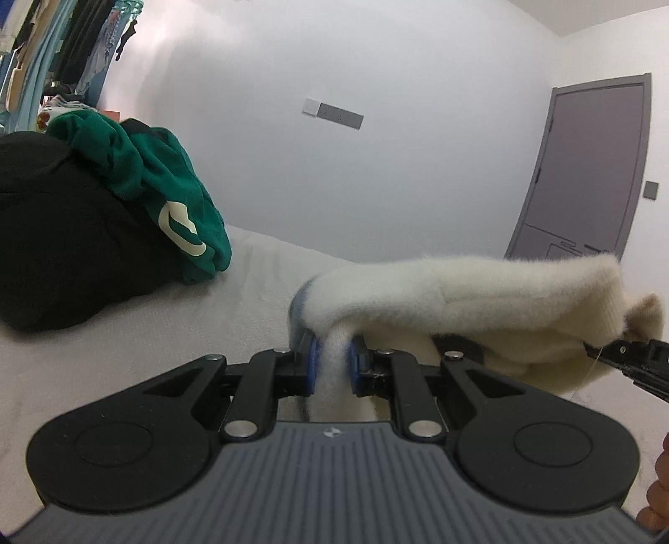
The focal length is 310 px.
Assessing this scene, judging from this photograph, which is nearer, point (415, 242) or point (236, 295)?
point (236, 295)

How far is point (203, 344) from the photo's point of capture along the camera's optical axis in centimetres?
40.4

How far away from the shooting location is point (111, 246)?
0.342m

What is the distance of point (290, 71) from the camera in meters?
1.505

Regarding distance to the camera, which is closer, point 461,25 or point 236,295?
point 236,295

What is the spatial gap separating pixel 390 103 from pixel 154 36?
1543 millimetres

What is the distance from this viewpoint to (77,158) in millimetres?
304

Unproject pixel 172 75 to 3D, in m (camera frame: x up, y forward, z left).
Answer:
(1.126, 1.388, 0.930)

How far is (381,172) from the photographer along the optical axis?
5.732 feet

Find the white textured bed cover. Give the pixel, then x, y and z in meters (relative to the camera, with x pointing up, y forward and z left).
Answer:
(125, 368), at (-0.121, 0.301, 0.248)

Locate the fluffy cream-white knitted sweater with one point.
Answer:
[468,293]

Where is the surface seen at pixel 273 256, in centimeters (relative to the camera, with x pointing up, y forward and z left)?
(2.9, 73.4, 13.7)

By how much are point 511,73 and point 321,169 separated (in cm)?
148.5

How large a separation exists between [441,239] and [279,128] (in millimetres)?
1203

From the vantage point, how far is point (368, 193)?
1.778 meters

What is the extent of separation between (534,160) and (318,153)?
1.515 metres

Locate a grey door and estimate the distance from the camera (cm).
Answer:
[585,167], 128.4 cm

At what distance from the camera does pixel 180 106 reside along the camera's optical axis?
146.3cm

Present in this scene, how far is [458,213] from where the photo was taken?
1.862 meters
